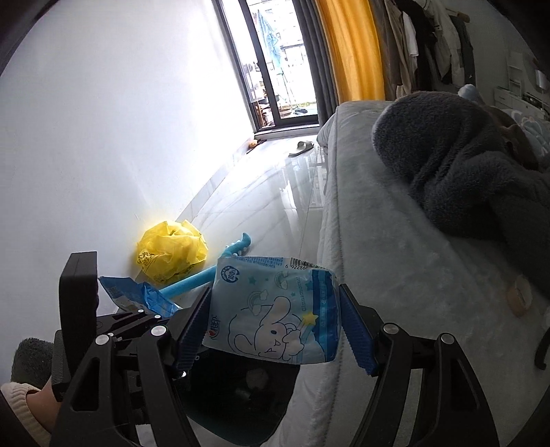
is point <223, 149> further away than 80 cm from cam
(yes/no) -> Yes.
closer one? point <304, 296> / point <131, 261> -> I'd say point <304, 296>.
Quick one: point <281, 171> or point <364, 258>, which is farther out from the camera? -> Point <281, 171> is deeper.
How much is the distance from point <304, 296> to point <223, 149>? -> Somewhere around 168.8 cm.
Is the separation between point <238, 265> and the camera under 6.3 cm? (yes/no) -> No.
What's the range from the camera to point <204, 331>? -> Its depth is about 9.3 cm.
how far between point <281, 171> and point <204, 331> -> 141.7 cm
